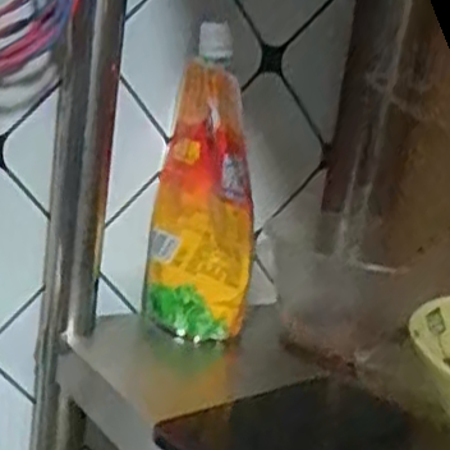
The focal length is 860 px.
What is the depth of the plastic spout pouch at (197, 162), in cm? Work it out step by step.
Opposite edges: (226, 22), (189, 341)
True size ≈ 23.0 cm
Size in pixels = √((226 − 189)² + (341 − 22)²) = 321 px
Depth = focal length × true size / size in pixels = 860 × 23.0 / 321 = 61.6 cm
